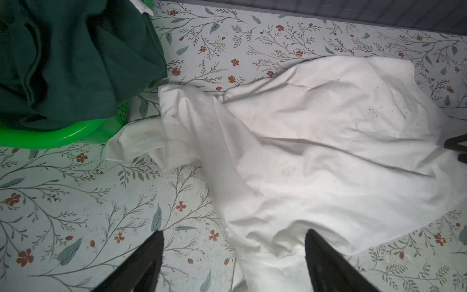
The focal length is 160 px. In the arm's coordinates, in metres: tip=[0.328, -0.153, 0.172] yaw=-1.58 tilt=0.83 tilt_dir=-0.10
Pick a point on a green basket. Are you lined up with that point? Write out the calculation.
Green basket: pixel (106, 130)
Going straight down, the gripper lands at: (221, 223)
Error right in the picture ≈ -0.162 m
Error up in the picture ≈ 0.113 m
Picture right, in the arm's axes = (cos(yaw), sin(yaw)) = (cos(-1.58), sin(-1.58)) = (-0.009, -1.000)
Picture up, in the arm's axes = (-sin(yaw), cos(yaw)) = (1.000, -0.009)
Move = error right × picture right + error up × picture up = -0.162 × (-0.009, -1.000) + 0.113 × (1.000, -0.009) = (0.114, 0.161) m
Goal = tip + move = (0.328, -0.153) + (0.114, 0.161) = (0.442, 0.008) m
Distance to move = √(0.114² + 0.161²) = 0.197 m
Lined up (within 0.02 m)? 0.197 ≥ 0.02, so no
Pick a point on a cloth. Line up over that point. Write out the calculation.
Cloth: pixel (317, 146)
Going straight down, the gripper lands at: (221, 223)
Error right in the picture ≈ 0.167 m
Error up in the picture ≈ 0.116 m
Picture right, in the arm's axes = (cos(yaw), sin(yaw)) = (cos(-1.58), sin(-1.58)) = (-0.009, -1.000)
Picture up, in the arm's axes = (-sin(yaw), cos(yaw)) = (1.000, -0.009)
Move = error right × picture right + error up × picture up = 0.167 × (-0.009, -1.000) + 0.116 × (1.000, -0.009) = (0.114, -0.168) m
Goal = tip + move = (0.328, -0.153) + (0.114, -0.168) = (0.442, -0.321) m
Distance to move = √(0.114² + (-0.168)²) = 0.203 m
Lined up to begin with (within 0.02 m)? 0.203 ≥ 0.02, so no
